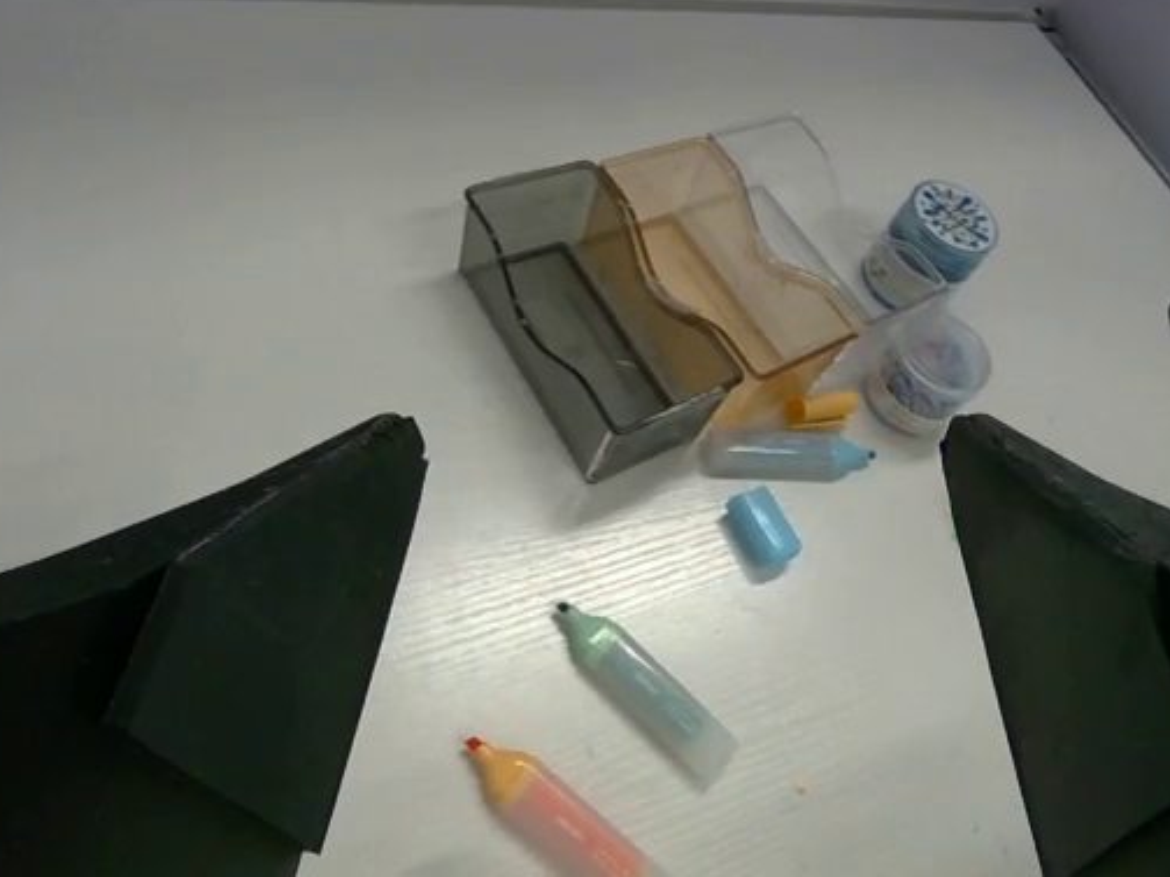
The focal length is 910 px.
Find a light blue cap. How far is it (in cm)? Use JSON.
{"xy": [764, 533], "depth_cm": 46.4}
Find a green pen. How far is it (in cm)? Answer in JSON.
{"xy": [612, 661], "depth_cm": 40.8}
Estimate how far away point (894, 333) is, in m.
0.559
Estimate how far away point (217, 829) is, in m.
0.092
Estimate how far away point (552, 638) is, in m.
0.414
